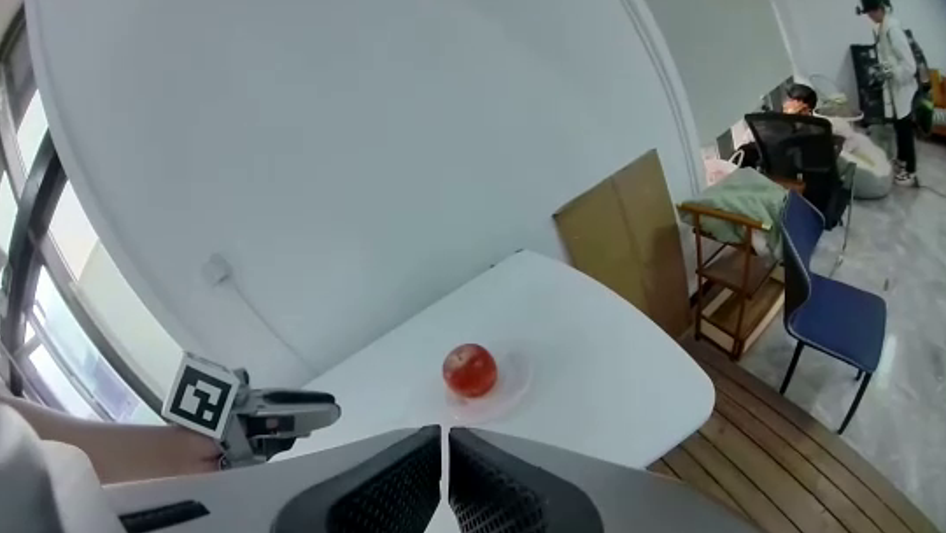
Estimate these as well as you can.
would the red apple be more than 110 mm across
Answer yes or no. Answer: no
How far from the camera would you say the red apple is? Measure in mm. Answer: 355
